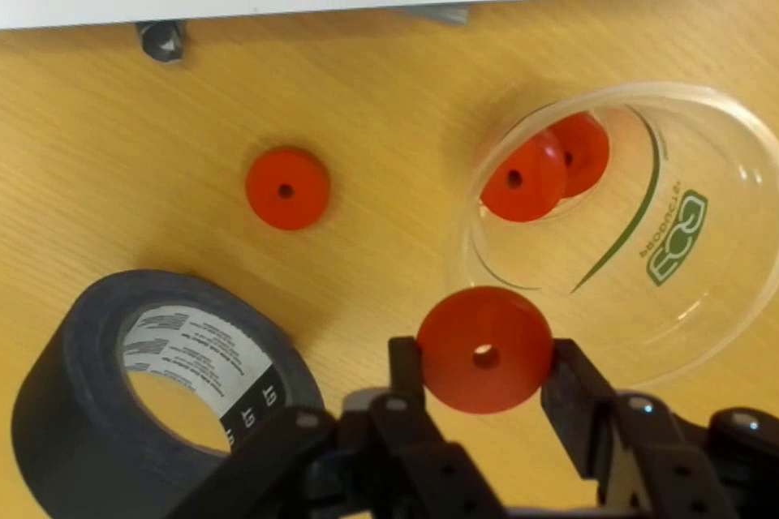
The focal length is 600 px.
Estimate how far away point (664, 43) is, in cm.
23.7
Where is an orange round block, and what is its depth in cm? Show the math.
Pixel: (483, 337)
Edge pixels: (475, 287), (497, 411)
Apparent size = √((497 − 475)² + (411 − 287)²) = 126 px
Physical size ≈ 3.6 cm
Distance from the camera = focal length × physical size / apparent size = 600 × 3.6 / 126 = 17.1 cm
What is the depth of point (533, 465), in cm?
35.3
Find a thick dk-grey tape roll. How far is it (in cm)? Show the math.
Pixel: (155, 321)
Edge pixels: (26, 482), (254, 310)
Apparent size = √((254 − 26)² + (482 − 310)²) = 286 px
Physical size ≈ 12.1 cm
Distance from the camera = focal length × physical size / apparent size = 600 × 12.1 / 286 = 25.4 cm
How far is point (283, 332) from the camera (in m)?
0.312
